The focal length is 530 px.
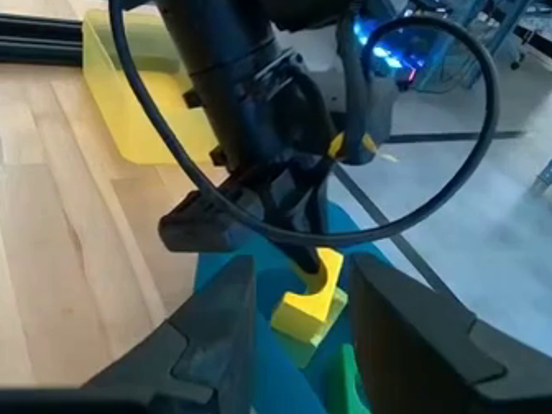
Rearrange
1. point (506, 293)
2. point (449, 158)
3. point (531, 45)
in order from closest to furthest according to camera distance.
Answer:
point (506, 293), point (449, 158), point (531, 45)

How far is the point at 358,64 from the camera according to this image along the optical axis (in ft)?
0.90

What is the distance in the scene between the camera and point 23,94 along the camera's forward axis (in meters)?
0.50

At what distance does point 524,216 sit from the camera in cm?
258.6

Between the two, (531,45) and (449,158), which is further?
(531,45)

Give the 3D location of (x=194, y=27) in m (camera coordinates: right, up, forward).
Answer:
(-0.044, 0.098, 0.284)

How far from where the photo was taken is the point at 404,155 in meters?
2.61

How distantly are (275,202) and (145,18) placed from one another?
373 millimetres

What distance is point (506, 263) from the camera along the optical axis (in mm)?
2227

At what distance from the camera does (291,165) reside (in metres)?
0.32

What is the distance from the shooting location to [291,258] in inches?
14.52

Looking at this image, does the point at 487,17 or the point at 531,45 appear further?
the point at 531,45

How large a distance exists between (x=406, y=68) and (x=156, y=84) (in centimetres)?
280.1

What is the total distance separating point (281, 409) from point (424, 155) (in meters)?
2.51

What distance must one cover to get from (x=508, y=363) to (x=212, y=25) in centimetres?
25.5

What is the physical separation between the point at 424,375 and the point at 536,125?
3.95 m

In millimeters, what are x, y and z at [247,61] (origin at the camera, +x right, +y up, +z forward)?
(-16, 81, 296)

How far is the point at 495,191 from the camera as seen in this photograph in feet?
8.82

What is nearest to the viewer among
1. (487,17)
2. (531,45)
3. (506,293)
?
(506,293)

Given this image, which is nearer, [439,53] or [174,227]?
[174,227]

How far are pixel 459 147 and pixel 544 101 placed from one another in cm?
164.7

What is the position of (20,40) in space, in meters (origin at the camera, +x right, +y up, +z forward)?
(-0.271, 0.177, 0.542)

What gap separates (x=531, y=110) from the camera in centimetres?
378.5
